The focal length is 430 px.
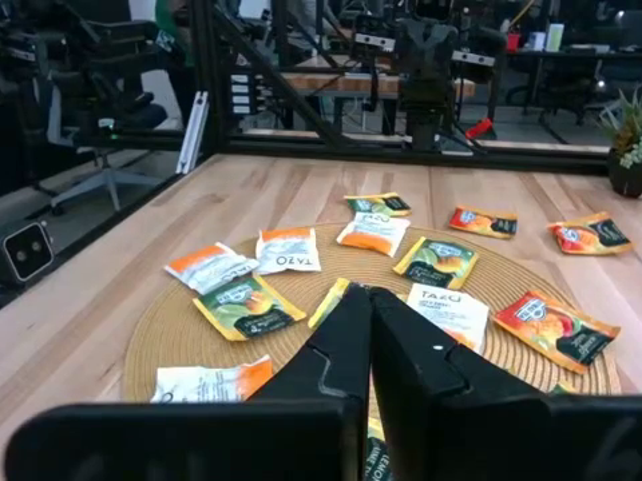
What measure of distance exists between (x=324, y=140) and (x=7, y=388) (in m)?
0.57

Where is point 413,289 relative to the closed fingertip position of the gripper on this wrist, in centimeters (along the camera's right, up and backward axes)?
(6.9, -2.6, -27.9)

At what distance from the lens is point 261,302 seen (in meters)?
0.37

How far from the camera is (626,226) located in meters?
0.51

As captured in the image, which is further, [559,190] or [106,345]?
[559,190]

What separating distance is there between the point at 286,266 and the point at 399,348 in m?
0.35

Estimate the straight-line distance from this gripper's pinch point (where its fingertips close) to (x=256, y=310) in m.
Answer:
0.27

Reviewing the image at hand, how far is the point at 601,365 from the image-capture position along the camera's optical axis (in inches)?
12.12

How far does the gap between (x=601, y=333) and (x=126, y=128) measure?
84.3 cm

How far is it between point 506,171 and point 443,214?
0.23 m

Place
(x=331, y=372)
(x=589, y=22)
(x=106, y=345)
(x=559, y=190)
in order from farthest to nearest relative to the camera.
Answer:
(x=589, y=22), (x=559, y=190), (x=106, y=345), (x=331, y=372)

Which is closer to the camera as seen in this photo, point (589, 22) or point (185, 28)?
point (185, 28)

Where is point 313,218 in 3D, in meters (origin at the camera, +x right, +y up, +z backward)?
(-0.009, 0.027, -0.537)

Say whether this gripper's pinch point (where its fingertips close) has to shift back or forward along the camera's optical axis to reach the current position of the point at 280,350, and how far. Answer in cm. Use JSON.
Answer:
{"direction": "forward", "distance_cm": 21.6}

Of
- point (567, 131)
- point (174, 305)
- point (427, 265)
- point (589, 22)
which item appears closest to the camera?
point (174, 305)

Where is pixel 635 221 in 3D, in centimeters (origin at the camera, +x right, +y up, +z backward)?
(39.5, 2.4, -52.8)

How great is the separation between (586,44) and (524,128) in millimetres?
910

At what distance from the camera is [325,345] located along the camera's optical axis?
7.5 cm

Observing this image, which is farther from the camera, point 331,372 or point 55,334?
point 55,334

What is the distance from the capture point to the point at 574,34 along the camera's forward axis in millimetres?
3956

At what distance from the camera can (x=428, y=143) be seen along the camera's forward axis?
71.9cm

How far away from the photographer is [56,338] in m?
0.34

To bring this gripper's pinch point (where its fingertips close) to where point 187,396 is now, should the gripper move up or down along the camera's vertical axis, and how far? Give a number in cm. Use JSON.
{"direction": "down", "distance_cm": 8.2}

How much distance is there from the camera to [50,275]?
42.2 centimetres

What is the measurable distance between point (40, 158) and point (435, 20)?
330.5cm

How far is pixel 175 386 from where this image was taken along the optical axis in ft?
0.95

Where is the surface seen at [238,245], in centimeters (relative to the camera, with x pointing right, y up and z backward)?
(-8.8, -0.5, -47.3)
